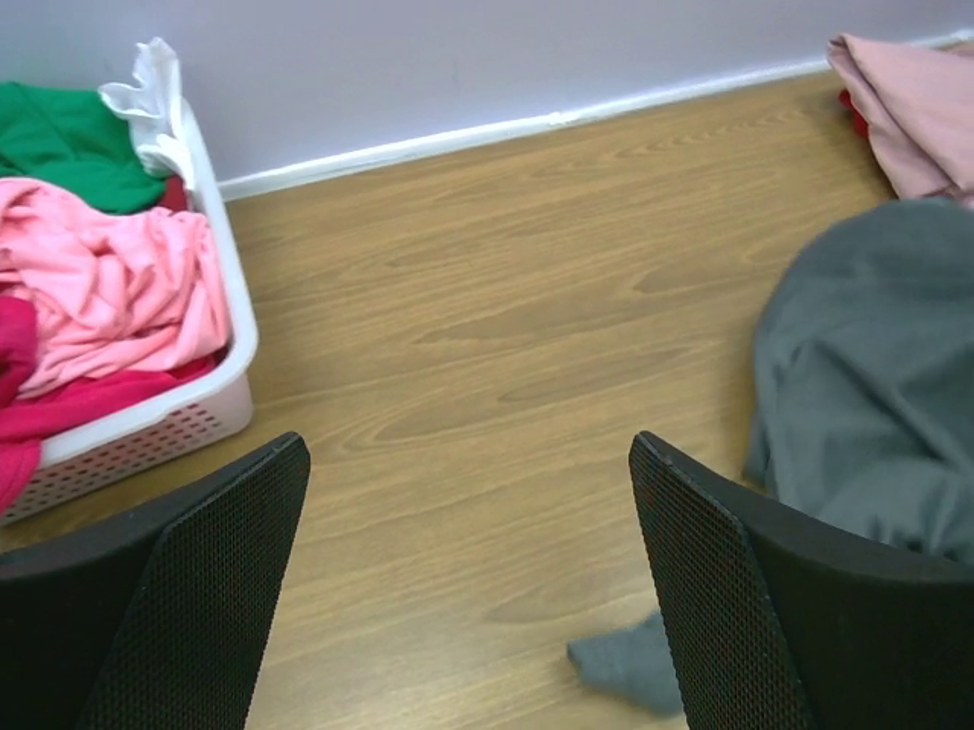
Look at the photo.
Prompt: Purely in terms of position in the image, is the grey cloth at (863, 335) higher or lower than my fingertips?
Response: Higher.

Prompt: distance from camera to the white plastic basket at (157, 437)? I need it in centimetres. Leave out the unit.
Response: 38.3

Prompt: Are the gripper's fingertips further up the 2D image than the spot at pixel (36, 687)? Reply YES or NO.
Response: YES.

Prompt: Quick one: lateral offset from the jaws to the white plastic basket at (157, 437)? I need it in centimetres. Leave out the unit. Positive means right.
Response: -21.0

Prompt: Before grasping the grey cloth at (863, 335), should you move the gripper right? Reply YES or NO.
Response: YES.

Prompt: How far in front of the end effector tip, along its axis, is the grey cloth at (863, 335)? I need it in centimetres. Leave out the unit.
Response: 21.0

